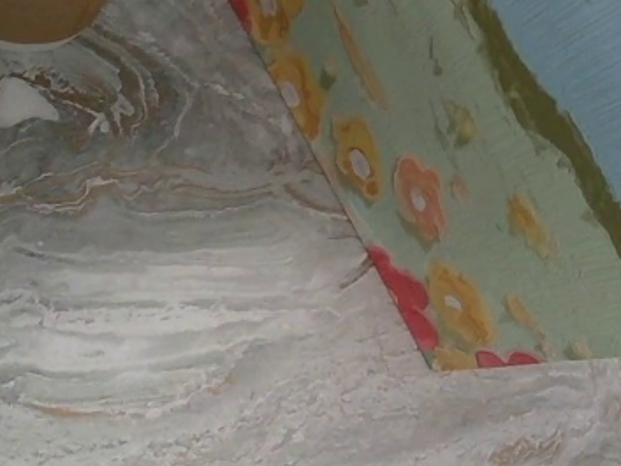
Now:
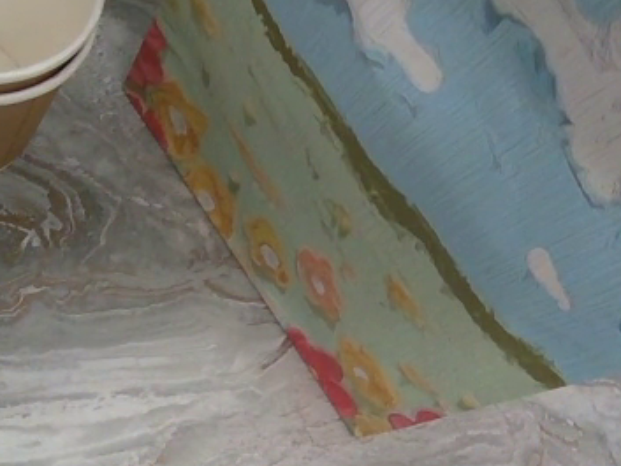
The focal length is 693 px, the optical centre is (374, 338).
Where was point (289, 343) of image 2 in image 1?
[370, 263]
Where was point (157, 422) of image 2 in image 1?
[227, 339]
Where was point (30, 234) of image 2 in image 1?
[99, 118]
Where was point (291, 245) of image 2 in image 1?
[390, 152]
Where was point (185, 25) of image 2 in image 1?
out of view
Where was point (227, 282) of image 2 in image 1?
[309, 189]
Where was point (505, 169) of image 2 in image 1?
out of view
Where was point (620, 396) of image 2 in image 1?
out of view
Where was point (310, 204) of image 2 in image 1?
[422, 105]
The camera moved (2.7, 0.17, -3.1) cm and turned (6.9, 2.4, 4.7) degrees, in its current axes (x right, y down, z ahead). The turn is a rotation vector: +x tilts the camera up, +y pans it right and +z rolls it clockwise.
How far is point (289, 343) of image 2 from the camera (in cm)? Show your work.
Same point in image 1: (370, 263)
Lens distortion: small
With the camera's turn undone = (370, 263) rotated by (-6.9, -2.4, -4.7) degrees = (338, 348)
Parallax in x = 338 - 289 = 49 px
Pixels from centre = 338 - 374 = -36 px
Depth = (focal length * move right - pixels from centre * move ahead) / parallax = (693 * 2.7 - (-36) * (-3.1)) / 49 = (1871.1 - 111.6) / 49 = 1759.5 / 49 = 35.9 cm
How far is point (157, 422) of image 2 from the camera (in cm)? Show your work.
Same point in image 1: (227, 339)
Lens distortion: small
With the camera's turn undone = (227, 339) rotated by (-6.9, -2.4, -4.7) degrees = (199, 437)
Parallax in x = 199 - 157 = 42 px
Pixels from centre = 199 - 374 = -175 px
Depth = (focal length * move right - pixels from centre * move ahead) / parallax = (693 * 2.7 - (-175) * (-3.1)) / 42 = (1871.1 - 542.5) / 42 = 1328.6 / 42 = 31.6 cm
